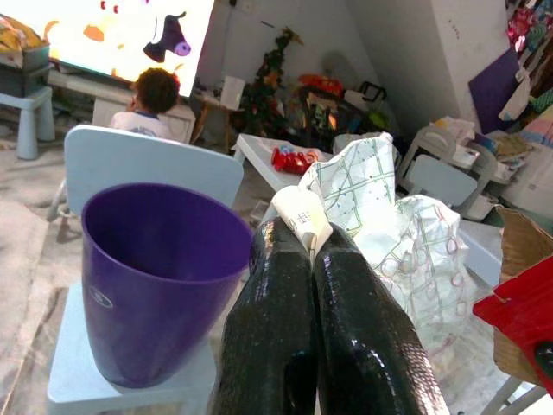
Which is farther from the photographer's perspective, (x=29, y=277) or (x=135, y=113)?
(x=135, y=113)

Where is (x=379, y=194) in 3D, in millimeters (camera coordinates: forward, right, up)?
(131, 37, 4)

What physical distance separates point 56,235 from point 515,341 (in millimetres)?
1410

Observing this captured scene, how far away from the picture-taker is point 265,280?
0.211ft

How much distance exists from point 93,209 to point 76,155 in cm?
17.5

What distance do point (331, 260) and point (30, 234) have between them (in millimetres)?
1441

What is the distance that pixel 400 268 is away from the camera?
12.8cm

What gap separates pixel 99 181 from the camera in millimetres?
702

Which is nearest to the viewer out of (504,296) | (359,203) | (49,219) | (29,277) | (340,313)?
(340,313)

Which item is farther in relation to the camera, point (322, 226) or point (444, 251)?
point (444, 251)

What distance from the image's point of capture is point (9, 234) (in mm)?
1179

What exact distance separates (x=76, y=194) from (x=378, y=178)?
2.342ft

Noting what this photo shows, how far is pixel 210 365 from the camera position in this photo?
72.4 centimetres

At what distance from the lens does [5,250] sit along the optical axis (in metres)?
1.117

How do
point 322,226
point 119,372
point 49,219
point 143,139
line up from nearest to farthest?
point 322,226 < point 119,372 < point 143,139 < point 49,219

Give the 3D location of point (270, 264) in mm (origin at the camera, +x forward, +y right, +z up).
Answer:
(68, -2, -12)

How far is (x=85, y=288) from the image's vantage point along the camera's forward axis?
1.661 feet

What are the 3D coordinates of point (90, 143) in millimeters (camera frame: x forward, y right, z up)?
(668, -362, 117)

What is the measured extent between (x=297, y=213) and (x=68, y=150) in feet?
2.313

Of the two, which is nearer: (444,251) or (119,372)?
(444,251)

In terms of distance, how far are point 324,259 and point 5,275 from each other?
1284 millimetres

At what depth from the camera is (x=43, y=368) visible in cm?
85.1

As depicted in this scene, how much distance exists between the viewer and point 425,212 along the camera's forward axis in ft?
0.452
